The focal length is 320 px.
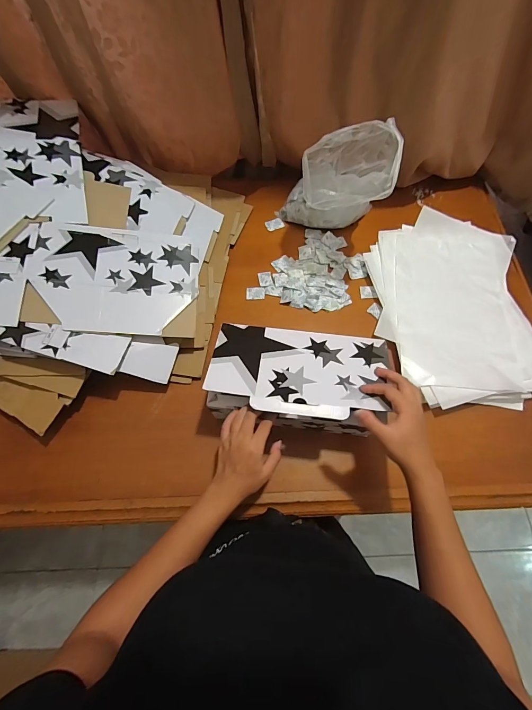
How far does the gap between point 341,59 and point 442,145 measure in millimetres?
273

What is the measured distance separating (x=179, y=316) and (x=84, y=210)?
0.28m

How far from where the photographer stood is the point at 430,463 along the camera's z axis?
38.9 centimetres

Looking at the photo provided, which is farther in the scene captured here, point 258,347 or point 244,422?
point 258,347

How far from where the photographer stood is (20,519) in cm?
53.0

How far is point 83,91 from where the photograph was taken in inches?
24.60

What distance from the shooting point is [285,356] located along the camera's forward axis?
19.76 inches

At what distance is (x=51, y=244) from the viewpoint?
55.4cm

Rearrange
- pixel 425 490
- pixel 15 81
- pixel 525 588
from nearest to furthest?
pixel 425 490
pixel 15 81
pixel 525 588

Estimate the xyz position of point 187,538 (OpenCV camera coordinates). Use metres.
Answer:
(-0.096, 0.225, 0.386)

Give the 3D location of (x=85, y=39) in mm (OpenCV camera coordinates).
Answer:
(-304, -530, 531)

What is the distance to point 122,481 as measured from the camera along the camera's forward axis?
55.8 centimetres

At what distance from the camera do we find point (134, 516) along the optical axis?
526mm

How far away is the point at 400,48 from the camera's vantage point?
517 mm

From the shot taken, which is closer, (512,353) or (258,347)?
(258,347)

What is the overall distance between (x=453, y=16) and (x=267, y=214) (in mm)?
436

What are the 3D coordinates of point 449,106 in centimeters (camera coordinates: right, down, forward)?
(34.4, -46.4, 59.0)

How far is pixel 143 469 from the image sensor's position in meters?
0.56

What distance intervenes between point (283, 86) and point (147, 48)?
0.818ft

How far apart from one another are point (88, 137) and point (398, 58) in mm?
670

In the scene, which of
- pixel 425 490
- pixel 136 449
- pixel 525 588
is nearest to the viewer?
pixel 425 490

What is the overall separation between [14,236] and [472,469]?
90.6 centimetres

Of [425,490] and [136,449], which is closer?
[425,490]
